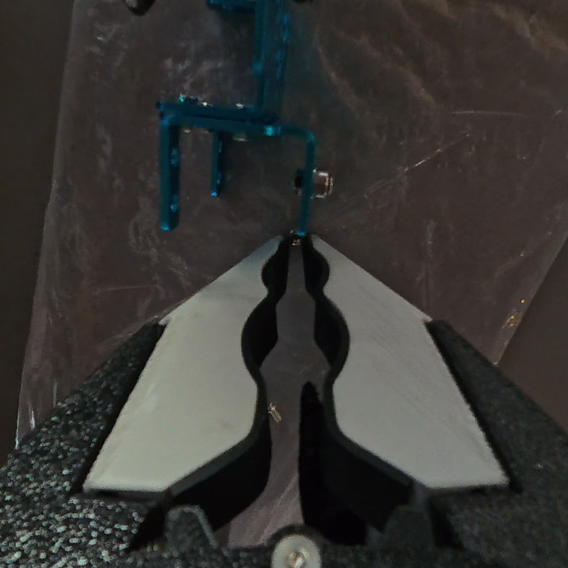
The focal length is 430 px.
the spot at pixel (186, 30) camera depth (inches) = 5.4
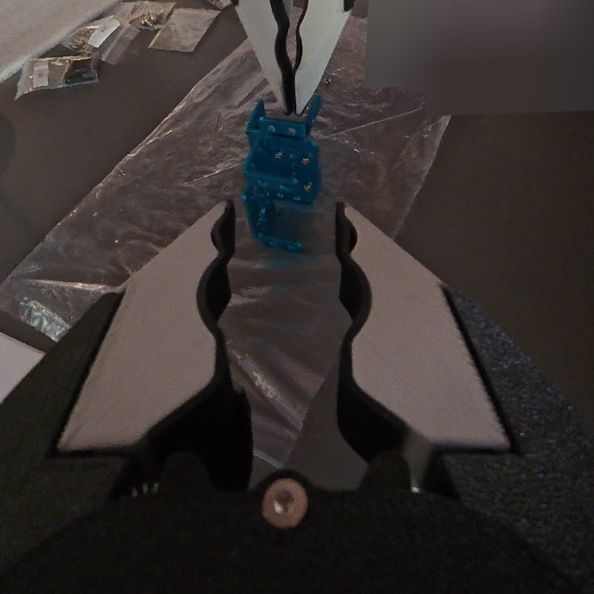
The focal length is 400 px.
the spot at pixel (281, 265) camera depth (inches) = 8.3
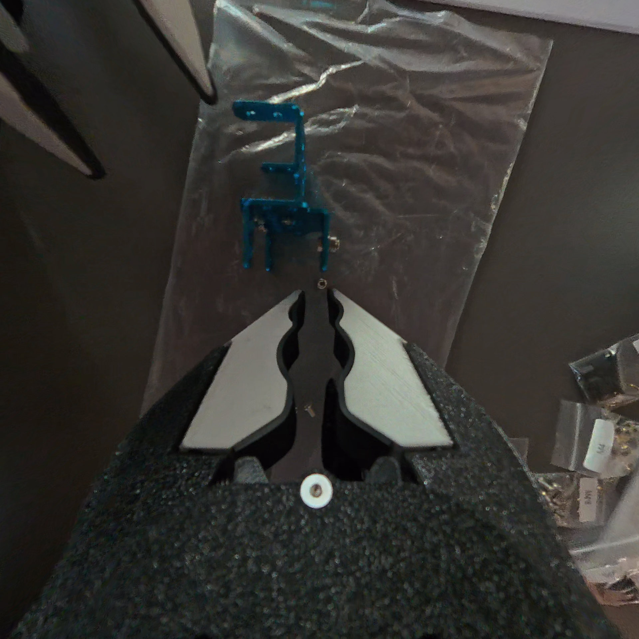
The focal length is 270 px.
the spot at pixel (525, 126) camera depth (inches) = 5.8
